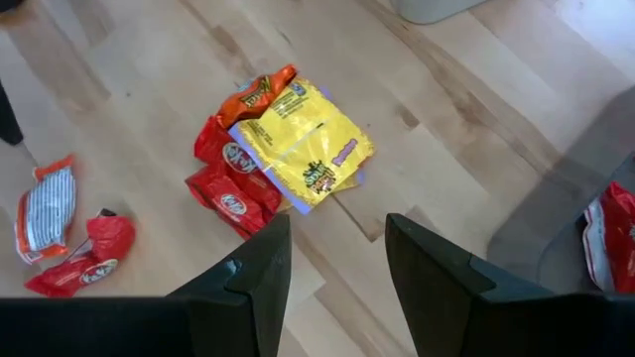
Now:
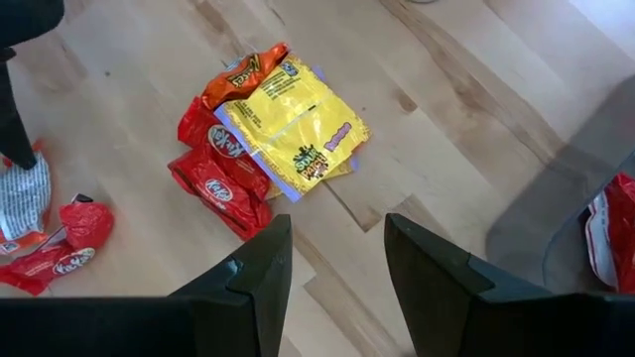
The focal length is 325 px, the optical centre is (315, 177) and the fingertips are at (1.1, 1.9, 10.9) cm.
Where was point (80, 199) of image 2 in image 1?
[105, 213]
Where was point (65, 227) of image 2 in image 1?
[91, 239]
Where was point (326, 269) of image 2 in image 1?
[335, 278]
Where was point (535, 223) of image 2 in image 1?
[533, 232]
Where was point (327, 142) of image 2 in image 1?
[334, 158]
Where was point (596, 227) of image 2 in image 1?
[593, 236]
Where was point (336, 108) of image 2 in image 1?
[343, 125]
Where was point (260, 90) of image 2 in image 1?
[271, 110]
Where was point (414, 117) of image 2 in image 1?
[416, 132]
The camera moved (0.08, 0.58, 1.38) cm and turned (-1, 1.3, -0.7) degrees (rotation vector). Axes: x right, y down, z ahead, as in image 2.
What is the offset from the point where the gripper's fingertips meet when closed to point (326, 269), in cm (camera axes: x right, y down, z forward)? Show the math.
Same point in image 1: (335, 278)
Lens distortion: small
Corrected for the turn = (335, 278) rotated by (1, -1.3, 0.7) degrees = (326, 272)
Parallax in y = 272 - 269 = 3 px, too small to triangulate
Depth ≈ 22.6 cm
Right of the camera = (x - centre x) · depth / focal length = (326 - 315) · 22.6 / 325 = 0.8 cm
Down from the camera = (y - centre y) · depth / focal length = (269 - 177) · 22.6 / 325 = 6.4 cm
Offset = (right, down, depth) - fingertips = (0.8, 6.4, 22.6) - (1.1, 1.9, 10.9) = (-0.3, 4.5, 11.7) cm
Between the fingers? no
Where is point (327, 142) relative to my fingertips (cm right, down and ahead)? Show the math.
Same point in image 1: (334, 158)
Lens distortion: small, but there's too little parallax to triangulate reliably
Depth ≈ 22.0 cm
Right of the camera = (x - centre x) · depth / focal length = (327 - 315) · 22.0 / 325 = 0.8 cm
Down from the camera = (y - centre y) · depth / focal length = (142 - 177) · 22.0 / 325 = -2.4 cm
Offset = (right, down, depth) - fingertips = (0.8, -2.4, 22.0) - (1.1, 1.9, 10.9) = (-0.3, -4.3, 11.1) cm
Between the fingers? no
